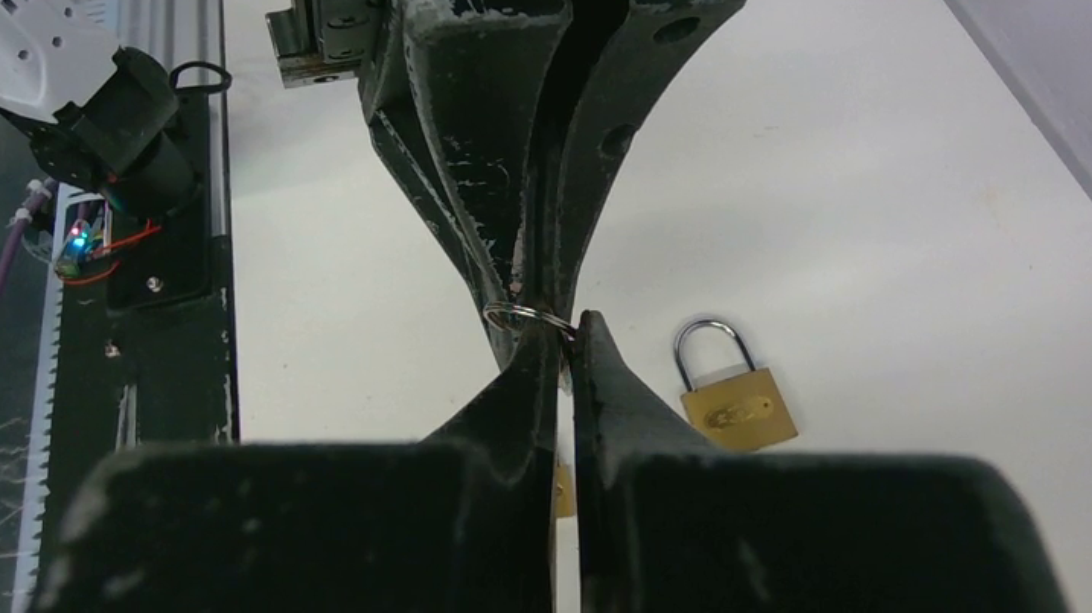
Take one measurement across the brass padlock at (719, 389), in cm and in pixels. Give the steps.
Actual size ≈ 6.4 cm
Edge pixels: (685, 405), (767, 369)
Size in the image = √((767 − 685)² + (405 − 369)²) = 90 px
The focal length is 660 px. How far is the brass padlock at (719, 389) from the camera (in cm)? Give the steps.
Depth = focal length × actual size / size in the image = 660 × 6.4 / 90 = 46.9 cm
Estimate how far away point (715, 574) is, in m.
0.030
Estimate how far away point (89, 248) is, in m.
0.496
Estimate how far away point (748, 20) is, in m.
0.644
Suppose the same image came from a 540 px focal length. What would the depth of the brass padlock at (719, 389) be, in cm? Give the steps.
Depth = focal length × actual size / size in the image = 540 × 6.4 / 90 = 38.4 cm
